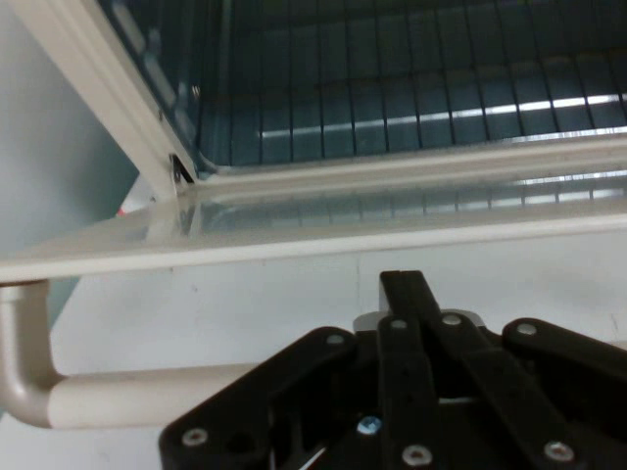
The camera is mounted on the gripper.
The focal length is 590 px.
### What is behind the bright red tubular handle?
The handle is cream or off-white, not red; a white surface is behind it.

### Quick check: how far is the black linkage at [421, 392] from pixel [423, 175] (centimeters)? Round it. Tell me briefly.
My estimate is 31 cm.

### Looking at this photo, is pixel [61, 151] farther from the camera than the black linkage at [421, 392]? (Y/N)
Y.

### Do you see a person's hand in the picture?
No, there's no hand in view.

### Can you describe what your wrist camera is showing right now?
An open white appliance door with a tubular handle fills much of the view, and behind it is a dark interior with a wire rack. My black gripper, held together with visible screws, reaches in from the bottom.

